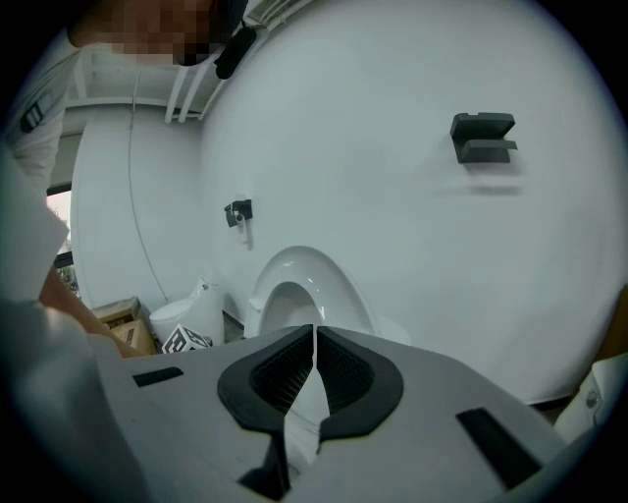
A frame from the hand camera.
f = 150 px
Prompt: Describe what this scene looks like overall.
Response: It is a wide-angle view of a white-walled bathroom with a toilet and dark holders mounted on the wall. A gripper with black fingertips fills the bottom of the view, and a person with a blurred face is at the left. Cardboard boxes and a white bin-like container sit on the floor in the background.

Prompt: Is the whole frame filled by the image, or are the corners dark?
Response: The corners are dark, because the wide fisheye view leaves a black rounded border.

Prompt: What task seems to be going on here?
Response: Possibly a bathroom chore near the toilet

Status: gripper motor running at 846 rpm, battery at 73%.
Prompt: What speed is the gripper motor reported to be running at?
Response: The gripper motor is reported to be running at 846 rpm.

Prompt: Which one is closer up, the spot at (373, 297) or the toilet at (299, 291)?
Response: the toilet at (299, 291)

